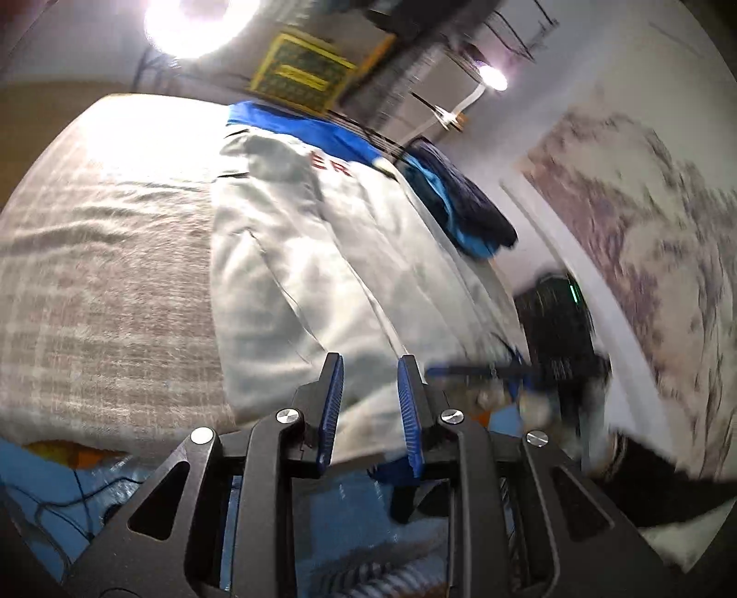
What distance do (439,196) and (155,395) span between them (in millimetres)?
681

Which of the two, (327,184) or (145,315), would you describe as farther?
(327,184)

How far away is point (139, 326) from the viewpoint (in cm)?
18.0

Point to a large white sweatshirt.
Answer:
(323,239)

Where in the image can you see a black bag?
(558, 332)

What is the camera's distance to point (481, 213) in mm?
638

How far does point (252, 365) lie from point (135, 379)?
0.100 meters

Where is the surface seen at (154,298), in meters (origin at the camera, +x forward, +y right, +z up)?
(0.201, -0.190, -0.007)

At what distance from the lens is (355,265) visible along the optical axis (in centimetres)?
37.7

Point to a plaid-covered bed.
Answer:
(106, 276)

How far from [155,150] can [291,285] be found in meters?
0.317

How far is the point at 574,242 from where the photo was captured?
1067 millimetres

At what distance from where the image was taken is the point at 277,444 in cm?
6.6

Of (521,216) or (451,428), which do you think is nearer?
(451,428)

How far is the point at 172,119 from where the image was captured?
35.6 cm

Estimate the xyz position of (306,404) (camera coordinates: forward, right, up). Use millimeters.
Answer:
(88, -21, -37)

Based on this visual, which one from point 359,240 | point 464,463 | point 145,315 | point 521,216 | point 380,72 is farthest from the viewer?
point 521,216

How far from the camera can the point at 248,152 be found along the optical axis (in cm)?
34.5

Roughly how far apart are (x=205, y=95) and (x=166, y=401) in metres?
1.143

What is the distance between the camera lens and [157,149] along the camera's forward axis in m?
0.299
